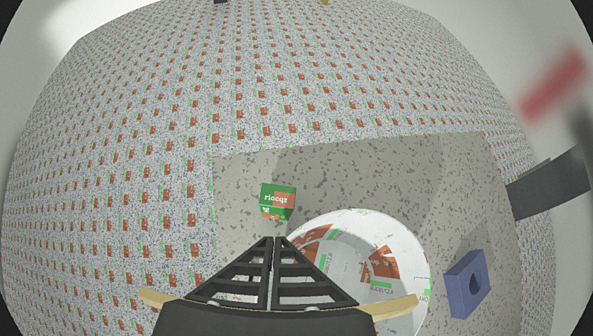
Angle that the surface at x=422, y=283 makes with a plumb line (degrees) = 2
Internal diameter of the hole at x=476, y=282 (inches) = 1.9
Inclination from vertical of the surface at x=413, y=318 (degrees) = 3
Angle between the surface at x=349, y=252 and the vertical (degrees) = 90
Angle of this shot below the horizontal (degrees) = 66
